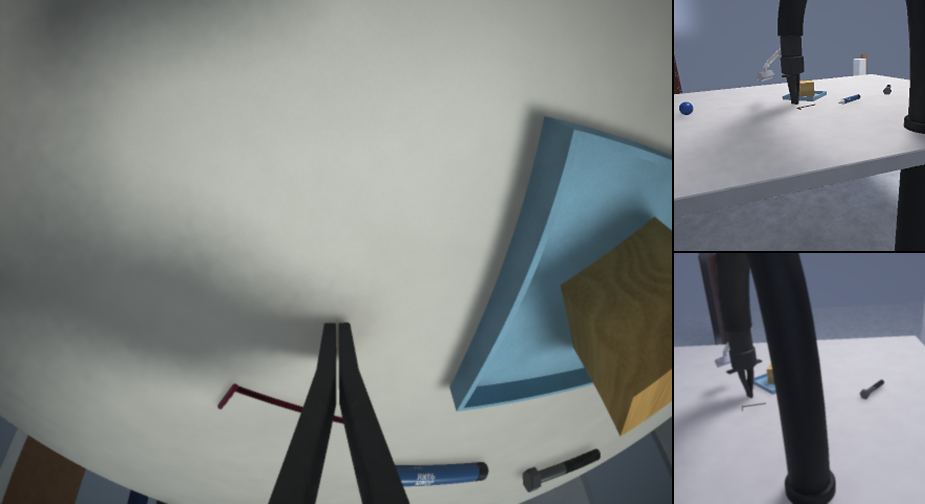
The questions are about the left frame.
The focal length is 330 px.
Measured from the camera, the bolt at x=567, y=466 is 24.7 cm away.
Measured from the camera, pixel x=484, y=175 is 8.4 cm away.
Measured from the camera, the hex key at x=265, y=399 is 13.9 cm away.
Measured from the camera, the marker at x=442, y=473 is 19.7 cm away.
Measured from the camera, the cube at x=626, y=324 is 7.6 cm away.
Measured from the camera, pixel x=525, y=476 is 25.8 cm away.
